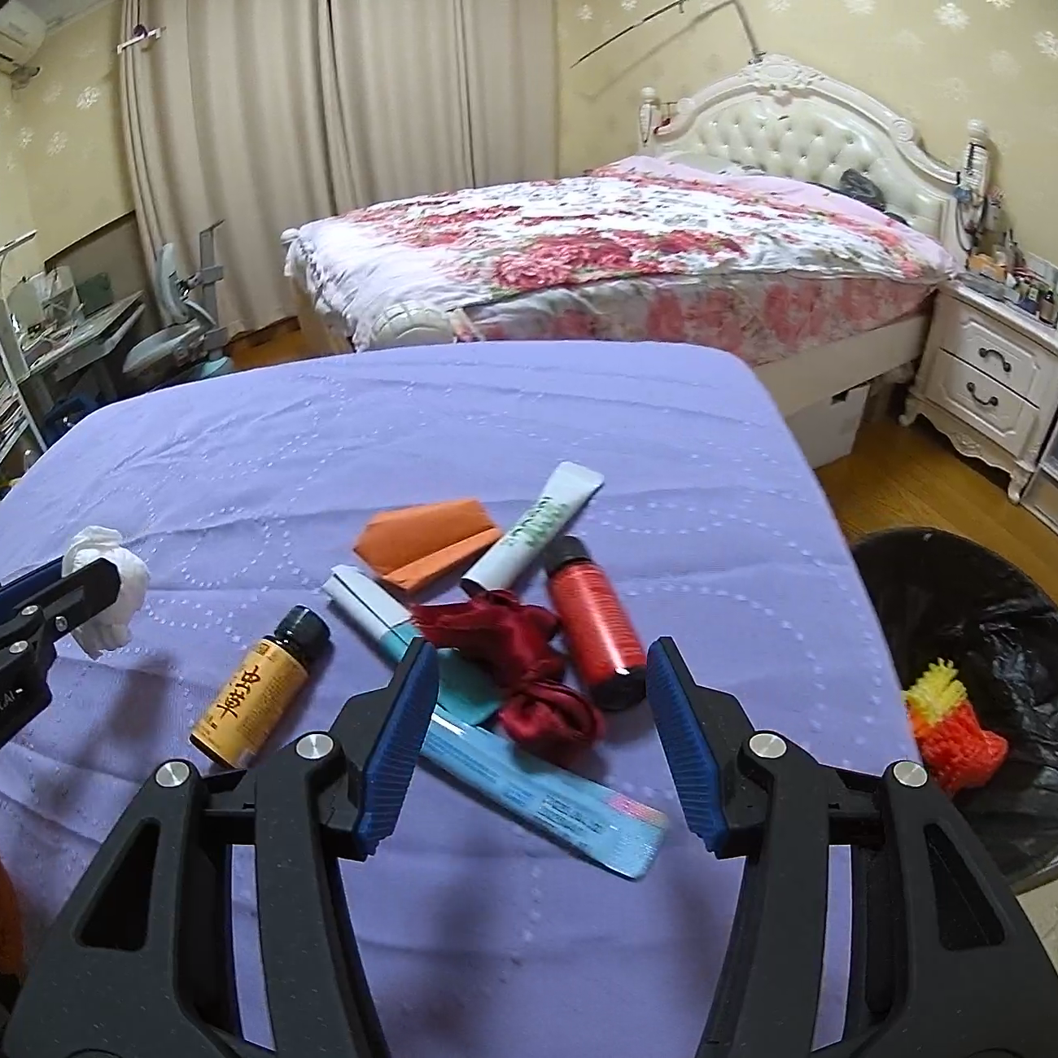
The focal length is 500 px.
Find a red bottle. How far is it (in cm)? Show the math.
Position in the image: (595, 622)
Edge pixels: (563, 638), (624, 609)
Size in pixels = sqrt((624 - 563)^2 + (638 - 609)^2) = 68 px
Actual size: about 2.2 cm
Distance = focal length * actual size / size in pixels = 500 * 2.2 / 68 = 16.2 cm
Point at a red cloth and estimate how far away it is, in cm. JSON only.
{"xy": [534, 675], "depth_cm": 14.7}
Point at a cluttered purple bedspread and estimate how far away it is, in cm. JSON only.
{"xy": [461, 424], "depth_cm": 30.0}
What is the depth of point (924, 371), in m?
1.25
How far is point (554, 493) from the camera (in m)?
0.23
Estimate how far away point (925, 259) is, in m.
0.94
